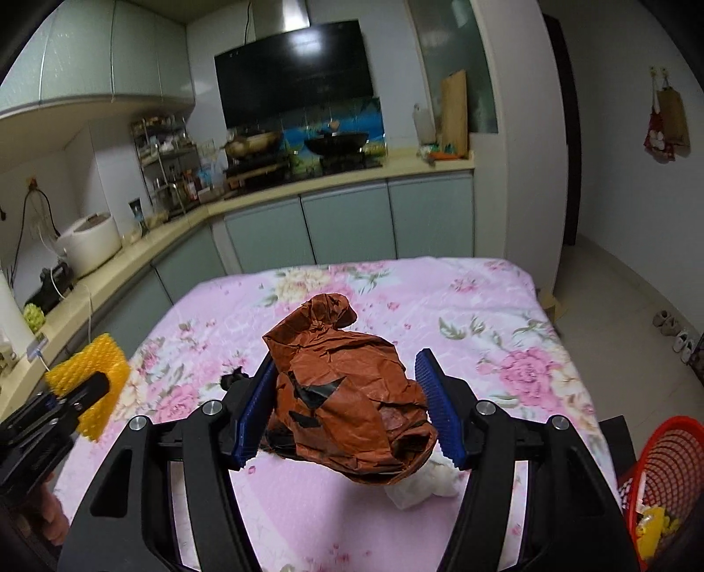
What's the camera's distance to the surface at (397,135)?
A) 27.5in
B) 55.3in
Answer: B
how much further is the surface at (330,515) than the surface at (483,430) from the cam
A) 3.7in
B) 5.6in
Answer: A
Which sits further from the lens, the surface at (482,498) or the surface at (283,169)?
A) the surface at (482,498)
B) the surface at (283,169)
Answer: B
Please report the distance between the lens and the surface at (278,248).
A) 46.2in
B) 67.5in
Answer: A
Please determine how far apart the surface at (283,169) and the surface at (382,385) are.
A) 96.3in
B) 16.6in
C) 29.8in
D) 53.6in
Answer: D
